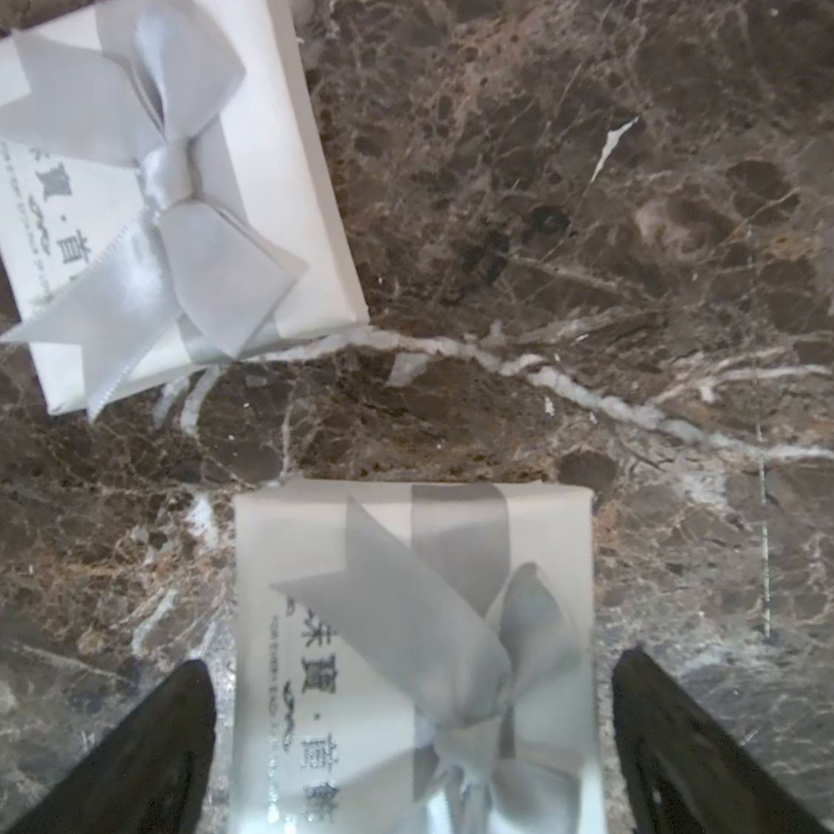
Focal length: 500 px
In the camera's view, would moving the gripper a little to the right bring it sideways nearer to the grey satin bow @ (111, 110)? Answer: No.
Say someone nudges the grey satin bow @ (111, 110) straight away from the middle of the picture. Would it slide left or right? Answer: Left.
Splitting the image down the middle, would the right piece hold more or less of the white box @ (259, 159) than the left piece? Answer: Less.
